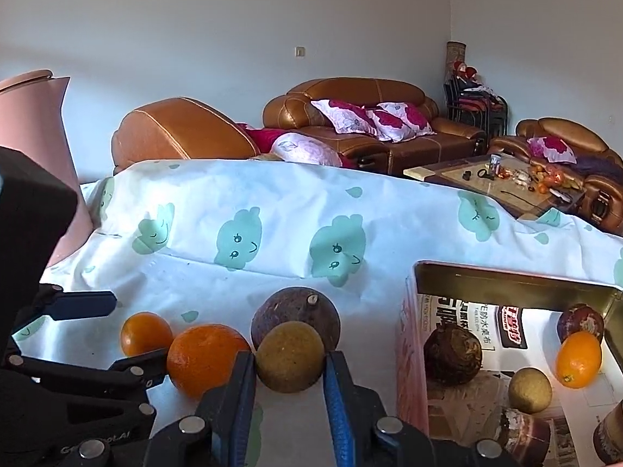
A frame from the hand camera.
> Applying a synthetic depth-of-field filter focused right near the lens, which would lose more detail, the yellow-brown round fruit located at (290, 355) or the pink jug?
the pink jug
> If each half of the frame held a separate inventory, which half's inventory, left or right, would be missing the pink jug?
right
> To get the pink jug out of the picture by the shortest sideways route, do I slide it right or left?
left
> Which wording, closer to or farther from, turns 'the yellow-brown round fruit located at (290, 355) is ___ the lens than the pink jug' into an incorrect statement?
farther from
